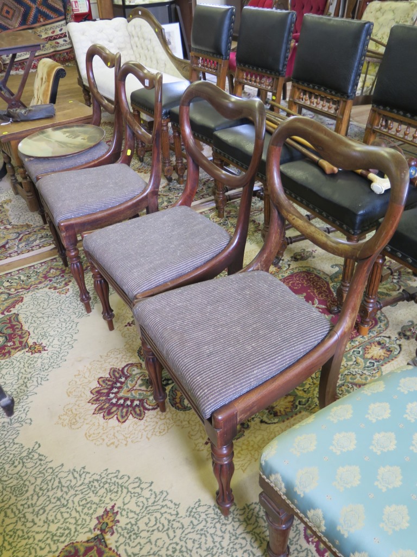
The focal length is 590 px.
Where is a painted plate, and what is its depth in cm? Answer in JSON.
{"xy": [62, 140], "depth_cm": 270.0}
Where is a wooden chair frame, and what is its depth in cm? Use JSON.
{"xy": [347, 317], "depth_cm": 155.4}
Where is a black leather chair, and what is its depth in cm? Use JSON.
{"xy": [329, 55], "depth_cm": 243.8}
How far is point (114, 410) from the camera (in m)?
1.96
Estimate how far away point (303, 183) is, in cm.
215.7
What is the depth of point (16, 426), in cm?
193.5
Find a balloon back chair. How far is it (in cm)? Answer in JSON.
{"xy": [261, 311], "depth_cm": 159.8}
